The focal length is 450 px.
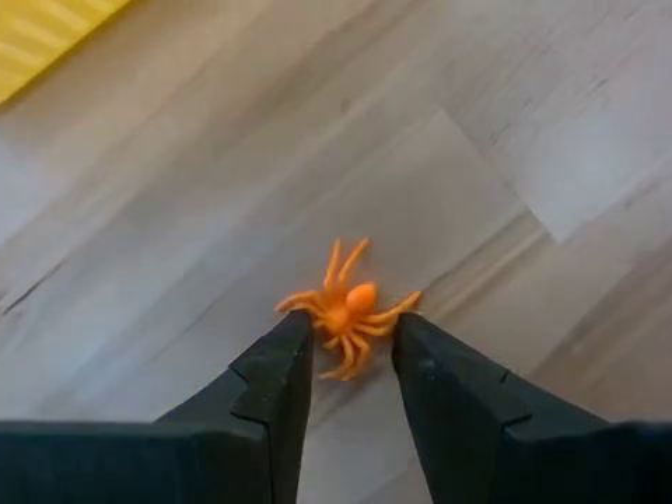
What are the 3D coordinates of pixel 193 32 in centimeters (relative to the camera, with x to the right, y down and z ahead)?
(-3.2, -4.9, 10.1)

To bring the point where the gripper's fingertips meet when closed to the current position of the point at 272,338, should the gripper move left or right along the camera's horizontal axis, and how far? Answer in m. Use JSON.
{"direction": "left", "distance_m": 0.019}

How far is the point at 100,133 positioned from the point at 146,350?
0.052 meters

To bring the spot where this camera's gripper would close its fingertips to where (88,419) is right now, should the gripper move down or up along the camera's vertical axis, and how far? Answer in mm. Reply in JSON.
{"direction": "down", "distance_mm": 21}

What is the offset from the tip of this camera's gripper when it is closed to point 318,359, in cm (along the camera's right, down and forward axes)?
(-1.0, 0.4, -0.8)

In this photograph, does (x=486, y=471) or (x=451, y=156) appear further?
(x=451, y=156)

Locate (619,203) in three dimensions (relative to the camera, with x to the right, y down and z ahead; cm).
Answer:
(5.8, -1.0, 9.4)

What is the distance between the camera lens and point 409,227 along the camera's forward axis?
0.322 ft

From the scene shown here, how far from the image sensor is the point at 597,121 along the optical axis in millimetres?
93

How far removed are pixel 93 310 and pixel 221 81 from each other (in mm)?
62

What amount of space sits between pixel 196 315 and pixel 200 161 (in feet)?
0.116

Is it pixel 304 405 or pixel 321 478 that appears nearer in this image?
pixel 304 405

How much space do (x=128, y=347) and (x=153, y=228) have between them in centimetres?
2.9

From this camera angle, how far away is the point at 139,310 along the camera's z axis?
0.346 feet

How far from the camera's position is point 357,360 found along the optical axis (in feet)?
0.330

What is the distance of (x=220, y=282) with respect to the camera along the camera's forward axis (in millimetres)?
103

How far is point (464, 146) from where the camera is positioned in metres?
0.096

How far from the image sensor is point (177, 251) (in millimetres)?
104

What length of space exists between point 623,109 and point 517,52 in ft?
0.079

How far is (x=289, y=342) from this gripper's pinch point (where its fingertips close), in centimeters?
3.0

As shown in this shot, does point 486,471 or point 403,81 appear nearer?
point 486,471

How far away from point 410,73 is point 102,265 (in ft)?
0.271

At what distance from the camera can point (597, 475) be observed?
0.144ft

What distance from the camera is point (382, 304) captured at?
100mm

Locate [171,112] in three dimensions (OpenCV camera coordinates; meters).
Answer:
(-0.038, -0.032, 0.102)
